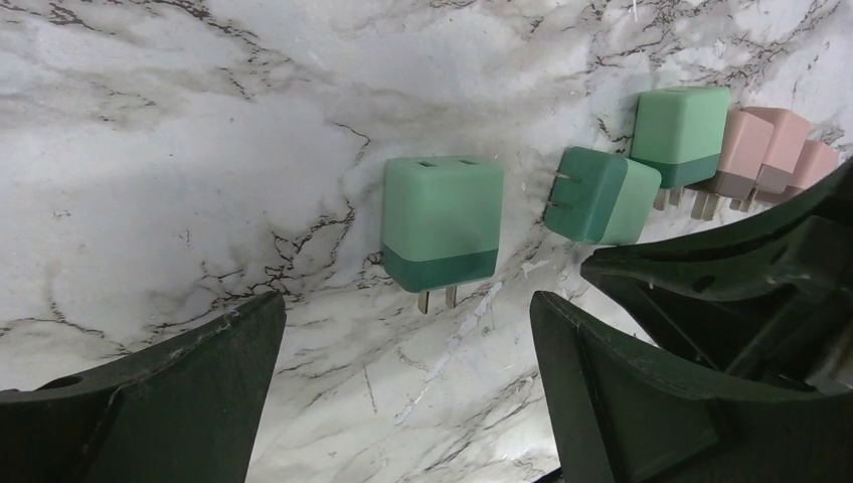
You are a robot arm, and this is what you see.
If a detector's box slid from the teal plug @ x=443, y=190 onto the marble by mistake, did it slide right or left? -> Left
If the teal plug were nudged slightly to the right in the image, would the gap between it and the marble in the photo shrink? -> No
